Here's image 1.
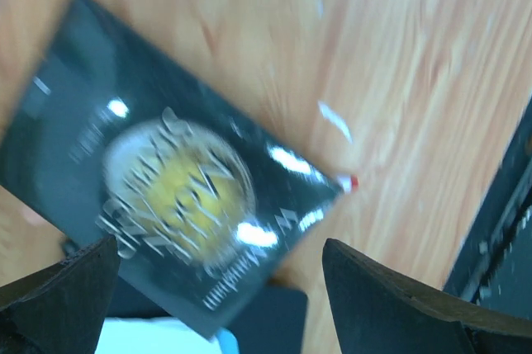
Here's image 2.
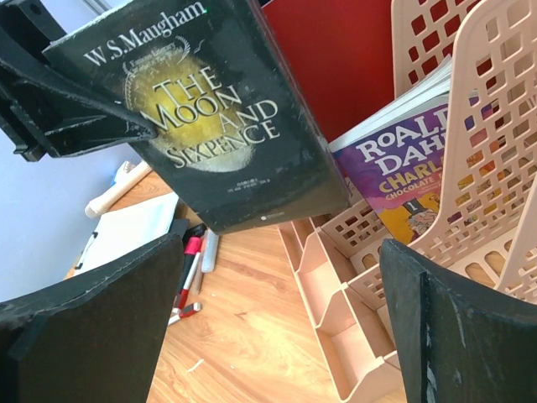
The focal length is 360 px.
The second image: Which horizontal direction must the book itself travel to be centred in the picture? right
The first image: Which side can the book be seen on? left
